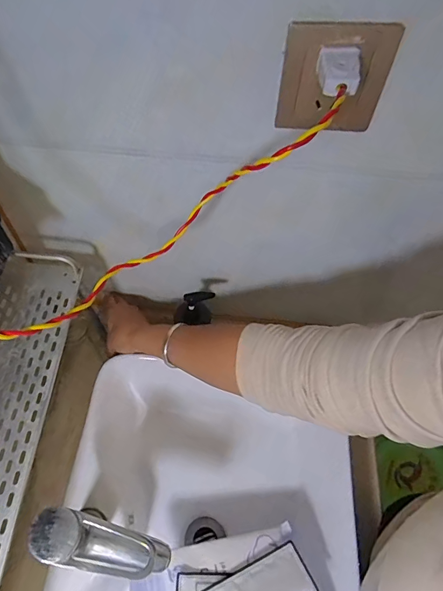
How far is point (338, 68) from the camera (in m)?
0.300
